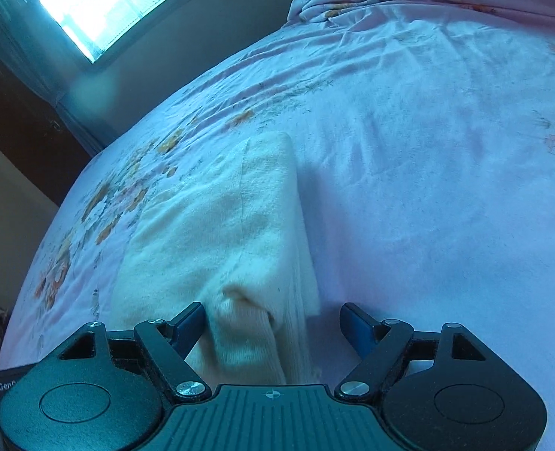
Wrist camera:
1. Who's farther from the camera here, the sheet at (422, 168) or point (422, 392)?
the sheet at (422, 168)
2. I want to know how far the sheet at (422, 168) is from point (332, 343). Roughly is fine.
13cm
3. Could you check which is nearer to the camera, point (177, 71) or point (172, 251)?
point (172, 251)
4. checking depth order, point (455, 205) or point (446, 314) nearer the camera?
point (446, 314)
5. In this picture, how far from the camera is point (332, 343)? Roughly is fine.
12cm
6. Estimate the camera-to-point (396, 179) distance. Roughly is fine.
18cm
